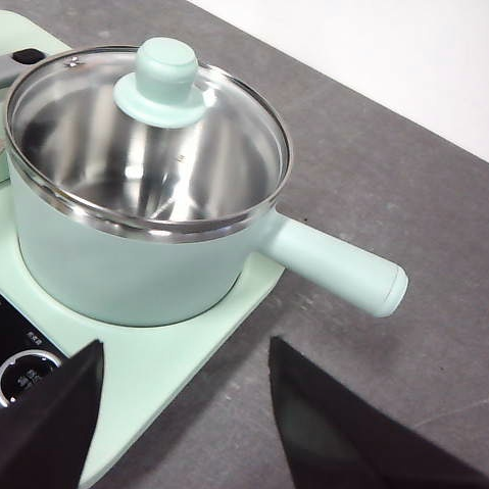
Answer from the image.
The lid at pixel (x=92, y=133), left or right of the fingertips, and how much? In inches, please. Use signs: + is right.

-2.1

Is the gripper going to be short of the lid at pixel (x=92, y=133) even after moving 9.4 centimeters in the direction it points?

Yes

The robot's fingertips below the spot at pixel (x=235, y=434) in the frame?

No

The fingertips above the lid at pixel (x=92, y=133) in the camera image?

No

